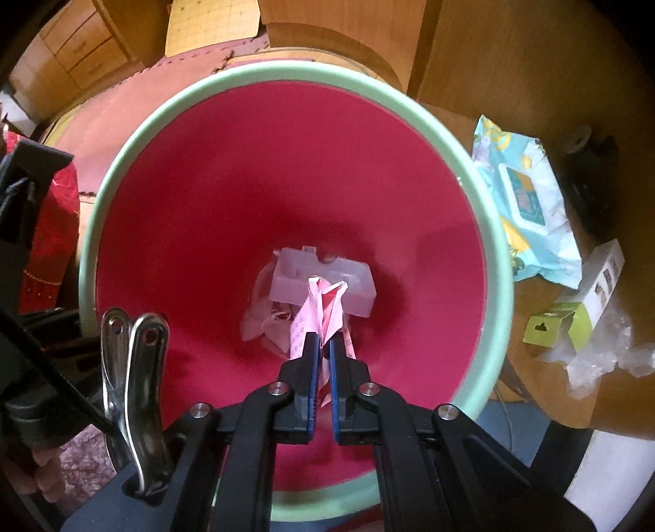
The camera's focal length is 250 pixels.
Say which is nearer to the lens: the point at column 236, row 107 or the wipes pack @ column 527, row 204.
I'd say the point at column 236, row 107.
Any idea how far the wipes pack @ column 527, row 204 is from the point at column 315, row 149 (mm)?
Best guess: 243 mm.
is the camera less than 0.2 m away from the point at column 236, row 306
No.
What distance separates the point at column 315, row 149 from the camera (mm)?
About 175 mm.
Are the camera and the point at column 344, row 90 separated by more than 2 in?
Yes.
